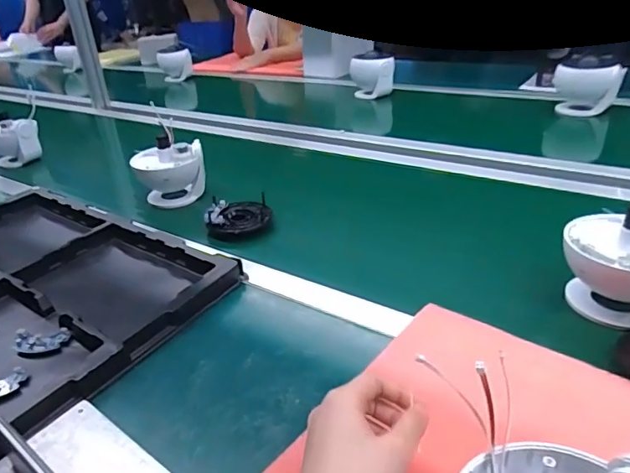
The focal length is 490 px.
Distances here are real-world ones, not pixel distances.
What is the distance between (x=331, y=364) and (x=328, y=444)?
186 mm

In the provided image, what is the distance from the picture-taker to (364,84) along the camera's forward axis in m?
1.332

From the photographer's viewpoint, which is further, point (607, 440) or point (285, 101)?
point (285, 101)

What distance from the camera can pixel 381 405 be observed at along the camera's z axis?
36.5 centimetres

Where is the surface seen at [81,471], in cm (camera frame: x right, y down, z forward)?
(-18.7, 18.9, 37.9)

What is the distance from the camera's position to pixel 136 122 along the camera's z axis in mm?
1514

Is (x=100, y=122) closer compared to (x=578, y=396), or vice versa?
(x=578, y=396)

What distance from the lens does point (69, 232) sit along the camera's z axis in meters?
0.831

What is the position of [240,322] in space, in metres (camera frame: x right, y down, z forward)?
(-0.086, 0.098, 0.552)

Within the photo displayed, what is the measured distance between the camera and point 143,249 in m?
0.683

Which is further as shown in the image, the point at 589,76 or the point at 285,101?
the point at 285,101

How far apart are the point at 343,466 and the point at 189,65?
1.649 metres

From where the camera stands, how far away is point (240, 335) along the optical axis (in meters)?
0.531

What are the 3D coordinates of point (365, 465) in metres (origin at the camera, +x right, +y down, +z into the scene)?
(0.029, 0.133, 0.288)

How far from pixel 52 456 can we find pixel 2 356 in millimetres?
195

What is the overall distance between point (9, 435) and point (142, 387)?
132mm

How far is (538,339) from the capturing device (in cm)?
63.1

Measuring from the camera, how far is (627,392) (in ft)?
1.425

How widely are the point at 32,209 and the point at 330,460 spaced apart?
77.1 centimetres

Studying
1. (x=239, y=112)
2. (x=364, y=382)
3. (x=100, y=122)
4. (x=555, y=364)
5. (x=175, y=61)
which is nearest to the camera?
(x=364, y=382)

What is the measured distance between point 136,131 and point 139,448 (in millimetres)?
1308

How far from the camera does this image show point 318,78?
5.319 ft

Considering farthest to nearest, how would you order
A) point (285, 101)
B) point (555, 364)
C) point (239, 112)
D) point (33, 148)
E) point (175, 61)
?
1. point (285, 101)
2. point (239, 112)
3. point (175, 61)
4. point (33, 148)
5. point (555, 364)
